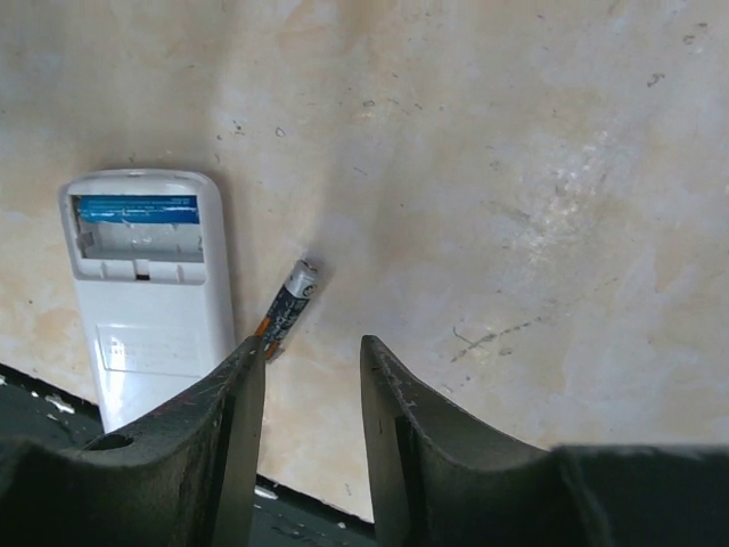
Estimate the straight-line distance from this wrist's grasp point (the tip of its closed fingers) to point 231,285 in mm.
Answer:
43

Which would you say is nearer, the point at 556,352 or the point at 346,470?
the point at 556,352

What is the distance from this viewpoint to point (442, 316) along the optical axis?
0.547 feet

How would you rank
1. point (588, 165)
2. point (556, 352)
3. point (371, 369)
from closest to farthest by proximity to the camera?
point (371, 369) → point (588, 165) → point (556, 352)

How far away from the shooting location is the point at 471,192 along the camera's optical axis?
15.2 cm

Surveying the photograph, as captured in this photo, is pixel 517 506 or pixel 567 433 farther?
pixel 567 433

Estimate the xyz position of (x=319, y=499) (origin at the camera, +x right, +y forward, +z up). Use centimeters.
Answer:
(-1.9, 20.1, -9.3)

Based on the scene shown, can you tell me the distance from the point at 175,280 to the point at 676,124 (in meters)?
0.152

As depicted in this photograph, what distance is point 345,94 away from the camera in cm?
14.6

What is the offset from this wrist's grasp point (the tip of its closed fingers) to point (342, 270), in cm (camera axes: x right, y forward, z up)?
(0.8, 1.7, 2.2)

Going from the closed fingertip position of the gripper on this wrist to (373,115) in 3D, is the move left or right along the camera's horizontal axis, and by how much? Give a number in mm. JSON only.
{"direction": "right", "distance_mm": 18}

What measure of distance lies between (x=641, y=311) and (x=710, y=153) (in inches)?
1.92

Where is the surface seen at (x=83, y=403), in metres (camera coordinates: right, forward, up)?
(-0.120, 0.200, -0.056)

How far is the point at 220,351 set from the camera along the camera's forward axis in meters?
0.164

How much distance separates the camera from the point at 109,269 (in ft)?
0.512

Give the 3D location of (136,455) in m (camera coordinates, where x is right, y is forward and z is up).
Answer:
(-0.030, 0.062, -0.024)

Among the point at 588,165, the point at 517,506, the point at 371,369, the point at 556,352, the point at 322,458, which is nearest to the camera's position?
the point at 517,506

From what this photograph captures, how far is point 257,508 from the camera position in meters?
0.205

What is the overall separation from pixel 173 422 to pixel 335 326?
0.095 m

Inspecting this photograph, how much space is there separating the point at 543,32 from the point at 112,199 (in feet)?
0.443

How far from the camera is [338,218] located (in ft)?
0.522

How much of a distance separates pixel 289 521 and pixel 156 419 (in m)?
0.148

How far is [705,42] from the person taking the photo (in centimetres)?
13.3

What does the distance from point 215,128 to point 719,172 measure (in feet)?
0.480

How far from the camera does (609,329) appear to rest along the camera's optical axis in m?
0.162

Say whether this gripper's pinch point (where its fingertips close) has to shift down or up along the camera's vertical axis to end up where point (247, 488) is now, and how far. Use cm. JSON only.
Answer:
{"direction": "down", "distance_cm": 2.4}

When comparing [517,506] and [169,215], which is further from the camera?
[169,215]
